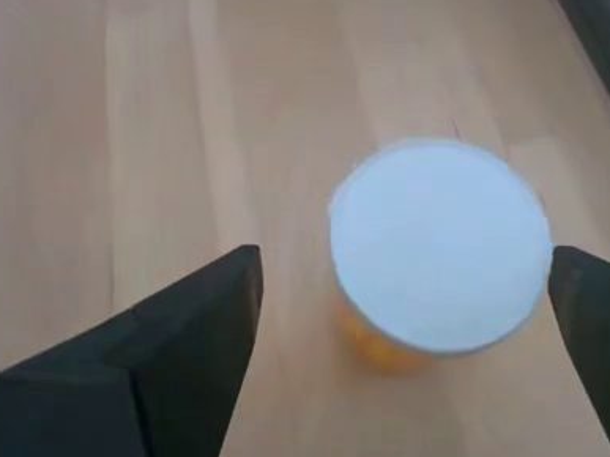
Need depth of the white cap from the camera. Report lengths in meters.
0.103 m from the camera.
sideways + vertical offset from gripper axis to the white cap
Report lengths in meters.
About 0.007 m right and 0.012 m up.
